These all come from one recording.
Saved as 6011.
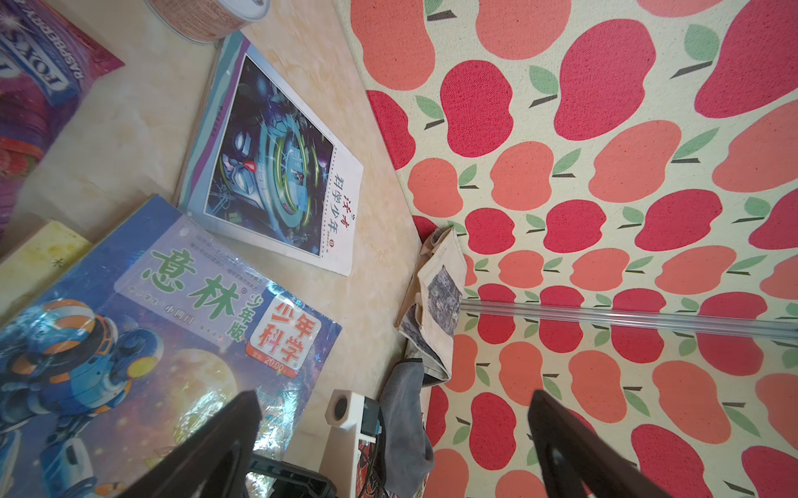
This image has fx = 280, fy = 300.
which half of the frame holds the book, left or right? left
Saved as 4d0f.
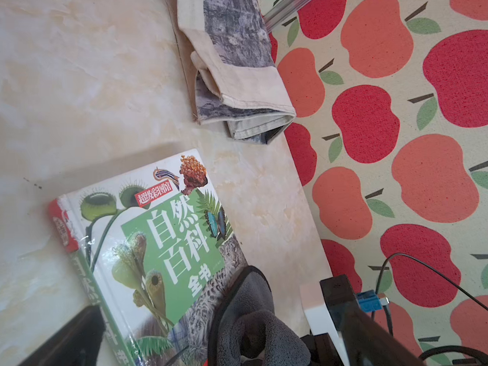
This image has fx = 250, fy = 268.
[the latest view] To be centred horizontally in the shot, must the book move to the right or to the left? right
